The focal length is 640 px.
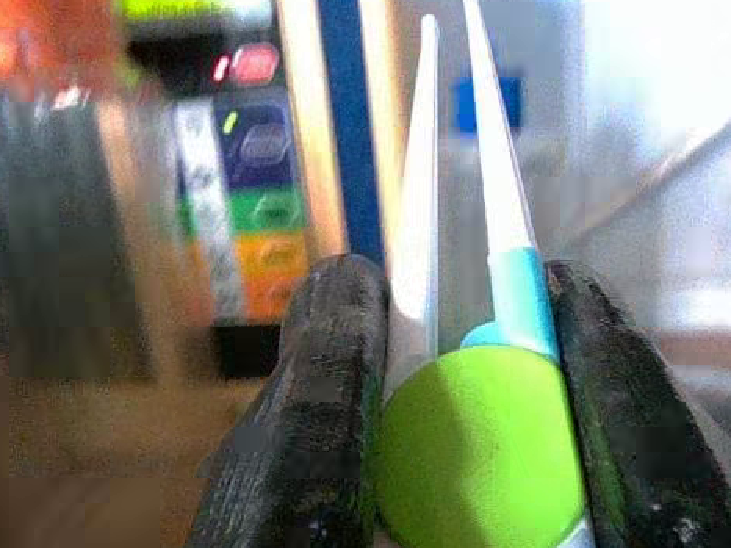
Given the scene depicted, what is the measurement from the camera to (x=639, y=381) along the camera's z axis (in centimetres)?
6.6

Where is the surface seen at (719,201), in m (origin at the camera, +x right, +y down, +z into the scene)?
(0.255, -0.052, 0.431)

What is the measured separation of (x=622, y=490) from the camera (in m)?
0.059

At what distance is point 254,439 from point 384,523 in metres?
0.019

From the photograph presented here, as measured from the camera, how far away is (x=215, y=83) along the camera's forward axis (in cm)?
26.8

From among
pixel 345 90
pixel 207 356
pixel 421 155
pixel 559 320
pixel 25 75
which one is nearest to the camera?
pixel 559 320

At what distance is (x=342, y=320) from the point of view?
0.078 metres

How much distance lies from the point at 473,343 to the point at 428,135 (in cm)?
6.5

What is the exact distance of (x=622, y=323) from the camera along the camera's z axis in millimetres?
75

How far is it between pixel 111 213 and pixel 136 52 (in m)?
0.076

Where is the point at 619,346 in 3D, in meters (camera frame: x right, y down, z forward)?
(0.029, 0.008, 0.071)

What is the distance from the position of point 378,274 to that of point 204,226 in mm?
210

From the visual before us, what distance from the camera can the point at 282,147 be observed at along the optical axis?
272 millimetres

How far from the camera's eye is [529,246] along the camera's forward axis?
0.092 meters

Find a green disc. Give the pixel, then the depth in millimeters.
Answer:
(476, 486), 69 millimeters

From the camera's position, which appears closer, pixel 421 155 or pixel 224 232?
pixel 421 155

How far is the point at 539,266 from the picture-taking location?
8.9 centimetres

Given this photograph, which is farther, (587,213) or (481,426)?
(587,213)
